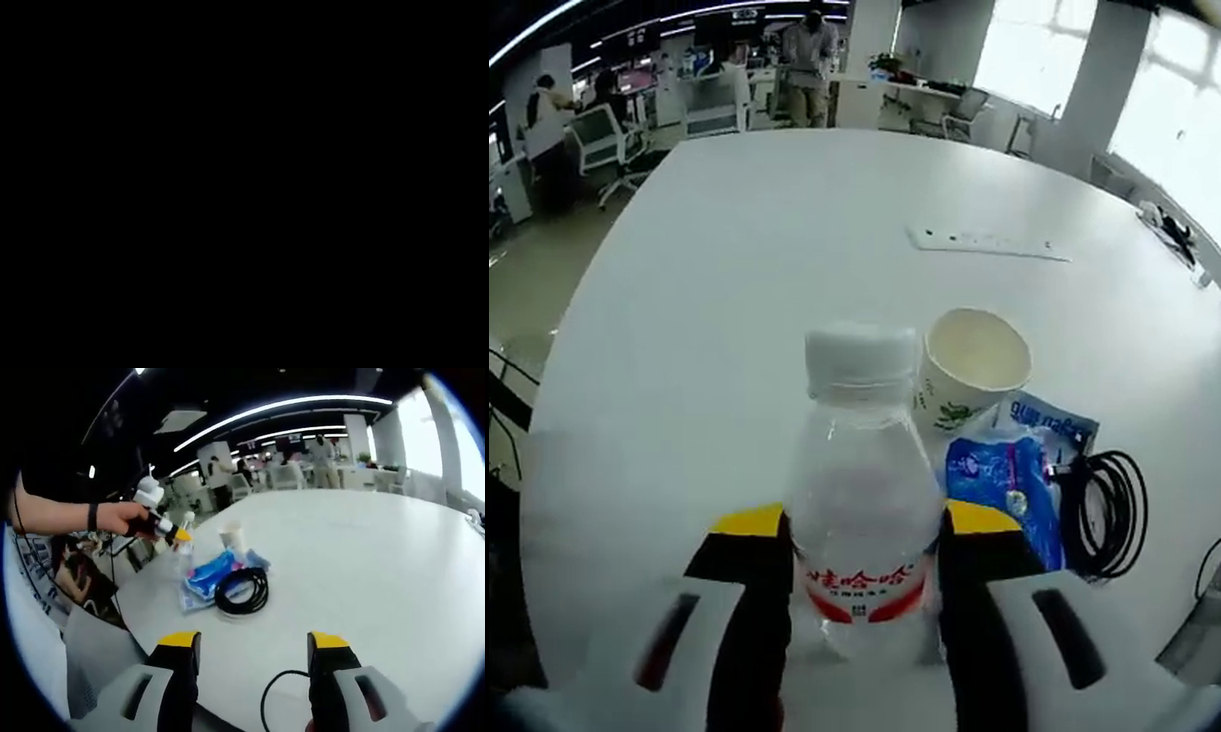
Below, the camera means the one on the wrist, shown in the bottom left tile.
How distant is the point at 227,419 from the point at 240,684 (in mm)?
4826

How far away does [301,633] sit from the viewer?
0.217m

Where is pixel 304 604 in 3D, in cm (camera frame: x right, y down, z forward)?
(9.6, 8.3, 26.3)

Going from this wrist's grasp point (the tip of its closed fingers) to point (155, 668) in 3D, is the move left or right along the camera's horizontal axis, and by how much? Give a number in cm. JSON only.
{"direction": "left", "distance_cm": 5.6}

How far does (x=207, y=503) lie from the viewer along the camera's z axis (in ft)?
12.908

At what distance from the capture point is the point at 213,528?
2.339 ft

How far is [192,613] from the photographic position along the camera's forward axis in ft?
0.997

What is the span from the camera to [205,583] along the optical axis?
338mm

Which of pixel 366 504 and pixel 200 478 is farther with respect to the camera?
pixel 200 478

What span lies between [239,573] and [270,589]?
74 mm

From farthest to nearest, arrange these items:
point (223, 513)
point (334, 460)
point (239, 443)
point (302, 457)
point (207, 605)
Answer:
1. point (239, 443)
2. point (302, 457)
3. point (334, 460)
4. point (223, 513)
5. point (207, 605)

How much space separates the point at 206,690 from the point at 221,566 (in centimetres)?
26.3

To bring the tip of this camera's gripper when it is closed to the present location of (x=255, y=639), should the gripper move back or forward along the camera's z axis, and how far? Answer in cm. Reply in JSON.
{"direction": "forward", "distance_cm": 10.1}

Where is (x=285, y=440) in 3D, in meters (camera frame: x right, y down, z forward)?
(0.715, -2.382, 2.582)

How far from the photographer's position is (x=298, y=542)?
440 mm

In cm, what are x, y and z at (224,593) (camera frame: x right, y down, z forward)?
(-5.1, 7.3, 31.1)

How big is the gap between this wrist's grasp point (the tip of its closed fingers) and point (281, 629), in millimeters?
127

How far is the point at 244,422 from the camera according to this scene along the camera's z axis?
12.630ft

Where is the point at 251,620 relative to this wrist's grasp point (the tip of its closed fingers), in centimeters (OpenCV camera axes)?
(-1.0, 5.5, 13.5)

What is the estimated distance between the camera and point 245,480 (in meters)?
2.682

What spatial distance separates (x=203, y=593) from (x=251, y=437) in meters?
5.768

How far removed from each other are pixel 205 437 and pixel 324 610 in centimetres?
602.4

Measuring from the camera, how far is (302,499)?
0.808 m

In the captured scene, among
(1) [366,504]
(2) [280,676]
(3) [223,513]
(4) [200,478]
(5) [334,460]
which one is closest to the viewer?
(2) [280,676]

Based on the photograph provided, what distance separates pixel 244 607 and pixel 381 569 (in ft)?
1.009

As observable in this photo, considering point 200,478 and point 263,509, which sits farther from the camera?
point 200,478

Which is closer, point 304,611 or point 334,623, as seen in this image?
point 334,623
